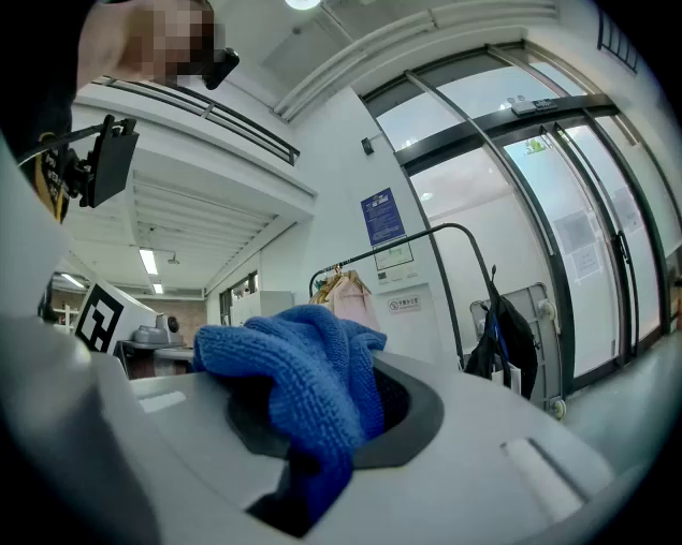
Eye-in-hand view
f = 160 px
Give me the depth of the spot at pixel column 347, row 223.
Answer: About 1.50 m
How long would a straight line from the spot at pixel column 347, row 223 to the spot at pixel column 267, row 255 be?
Answer: About 1.47 m
Compare the depth of the spot at pixel column 319, row 162 and the spot at pixel column 267, row 255. Which is farther?
Answer: The spot at pixel column 267, row 255
Guess how far the spot at pixel column 247, row 278 is from the lens.
Answer: About 3.22 m
Estimate the camera's range to the spot at pixel column 371, row 247.
Answer: About 1.33 m
